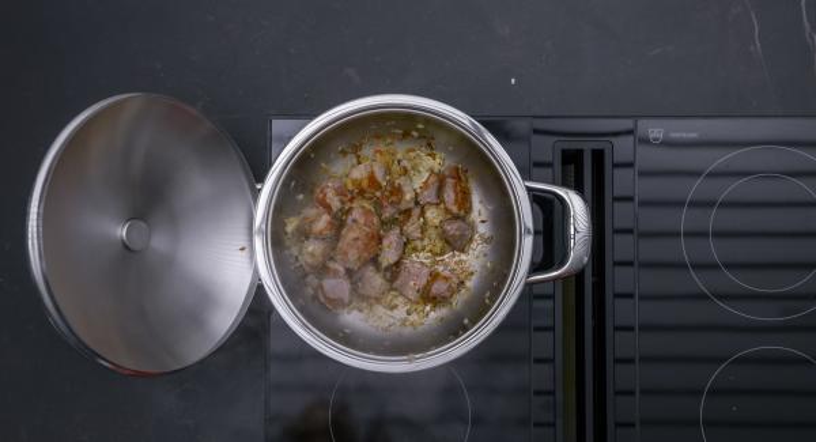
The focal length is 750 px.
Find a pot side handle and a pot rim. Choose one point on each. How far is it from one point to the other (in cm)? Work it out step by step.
Pot side handle: pixel (573, 231), depth ≈ 70.4 cm
Pot rim: pixel (452, 344), depth ≈ 69.0 cm
Gap in the image plane ≈ 15.5 cm
Depth gap = 70.4 - 69.0 = 1.4 cm
Total distance = sqrt(gap in the image plane^2 + depth gap^2) = sqrt(15.5^2 + 1.4^2) = 15.6 cm
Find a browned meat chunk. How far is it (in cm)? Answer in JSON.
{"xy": [358, 237], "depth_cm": 73.8}
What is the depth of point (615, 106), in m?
0.824
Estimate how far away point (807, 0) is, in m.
0.825
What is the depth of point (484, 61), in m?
0.829
